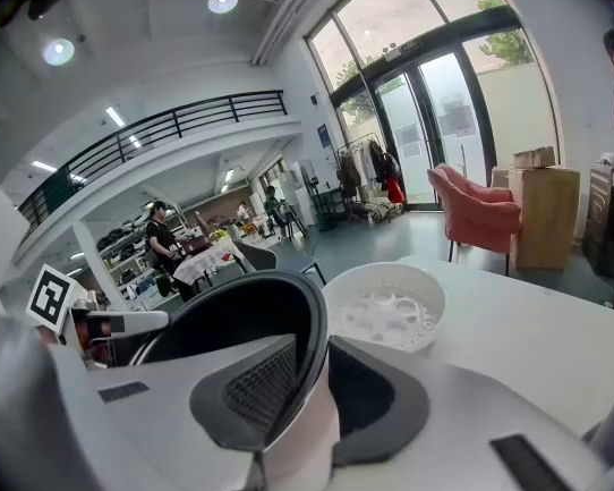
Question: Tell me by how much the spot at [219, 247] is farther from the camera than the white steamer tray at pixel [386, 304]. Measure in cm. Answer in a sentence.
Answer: Compared with the white steamer tray at pixel [386, 304], the spot at [219, 247] is farther from the lens by 142 centimetres.

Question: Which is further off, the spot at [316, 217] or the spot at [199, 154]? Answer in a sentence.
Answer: Seen from the camera, of the spot at [316, 217] and the spot at [199, 154] the further one is the spot at [316, 217].

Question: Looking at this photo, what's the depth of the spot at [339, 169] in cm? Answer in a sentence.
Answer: The picture puts the spot at [339, 169] at a depth of 311 centimetres.

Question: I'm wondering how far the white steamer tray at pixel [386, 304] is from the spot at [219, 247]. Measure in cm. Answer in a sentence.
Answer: Taking depth into account, the spot at [219, 247] and the white steamer tray at pixel [386, 304] are 177 centimetres apart.

